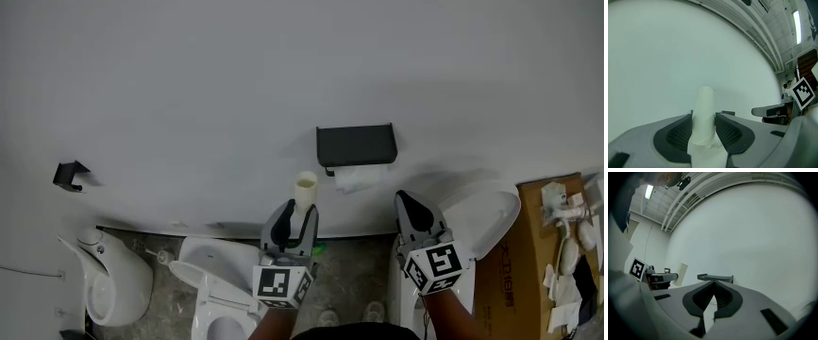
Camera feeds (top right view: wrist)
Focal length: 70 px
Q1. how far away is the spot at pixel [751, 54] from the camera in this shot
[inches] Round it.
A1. 40

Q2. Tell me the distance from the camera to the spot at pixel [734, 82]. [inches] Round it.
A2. 19

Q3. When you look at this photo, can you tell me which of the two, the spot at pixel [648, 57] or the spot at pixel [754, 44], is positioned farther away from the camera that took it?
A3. spot at pixel [754, 44]

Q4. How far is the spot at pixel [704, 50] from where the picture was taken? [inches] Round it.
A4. 16

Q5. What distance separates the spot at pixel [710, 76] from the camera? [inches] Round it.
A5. 15

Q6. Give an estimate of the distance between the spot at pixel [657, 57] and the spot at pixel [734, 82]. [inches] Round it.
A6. 20

